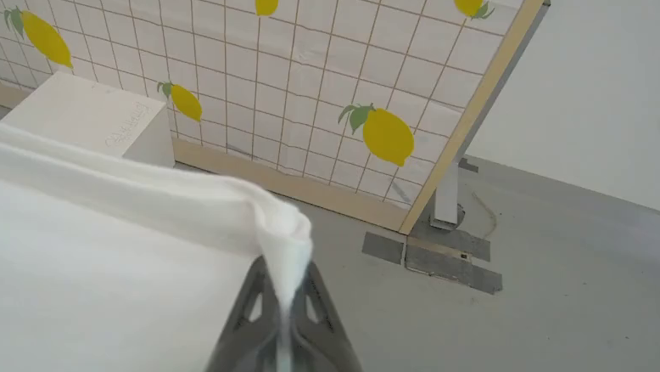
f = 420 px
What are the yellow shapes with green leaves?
Pictures of lemons
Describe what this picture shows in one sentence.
A dark gripper holds a white cloth above a grey floor, with a white box and a grid-patterned panel decorated with lemons behind it.
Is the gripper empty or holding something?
It is holding part of a white cloth.
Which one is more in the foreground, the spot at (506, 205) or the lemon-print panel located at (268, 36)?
Going with the lemon-print panel located at (268, 36).
